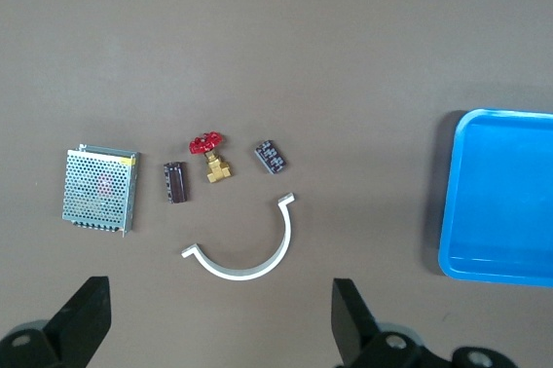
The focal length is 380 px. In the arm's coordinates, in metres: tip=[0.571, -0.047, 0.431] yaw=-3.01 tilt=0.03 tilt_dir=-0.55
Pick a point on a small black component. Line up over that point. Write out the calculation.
Small black component: at (173, 170)
Going straight down, the gripper lands at: (245, 175)
Error right in the picture ~ -0.109 m
Error up in the picture ~ 0.012 m
Picture right, in the arm's axes = (cos(yaw), sin(yaw)) = (cos(-3.01), sin(-3.01)) = (-0.991, -0.131)
Picture up, in the arm's axes = (-sin(yaw), cos(yaw)) = (0.131, -0.991)
Move = error right * picture right + error up * picture up = -0.109 * (-0.991, -0.131) + 0.012 * (0.131, -0.991) = (0.110, 0.002) m
Goal = tip + move = (0.571, -0.047) + (0.110, 0.002) = (0.681, -0.045) m
Distance to move = sqrt(0.110**2 + 0.002**2) = 0.110 m
Lined up to begin with (within 0.02 m)? 0.110 >= 0.02, so no
